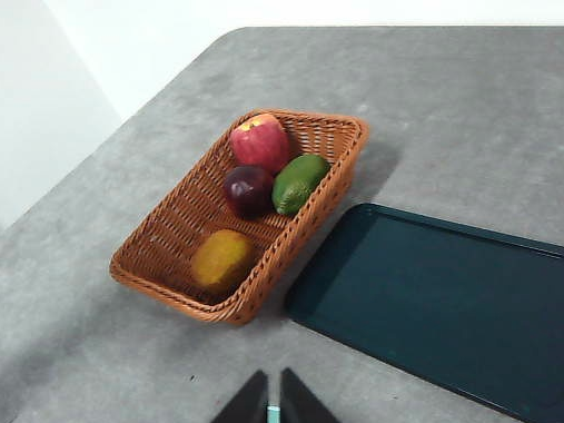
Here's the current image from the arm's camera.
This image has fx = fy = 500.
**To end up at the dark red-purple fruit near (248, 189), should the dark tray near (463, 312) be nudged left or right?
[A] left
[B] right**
[A]

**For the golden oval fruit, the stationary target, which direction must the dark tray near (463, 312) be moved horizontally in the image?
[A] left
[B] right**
[A]

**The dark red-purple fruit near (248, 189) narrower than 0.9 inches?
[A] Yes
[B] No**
[B]

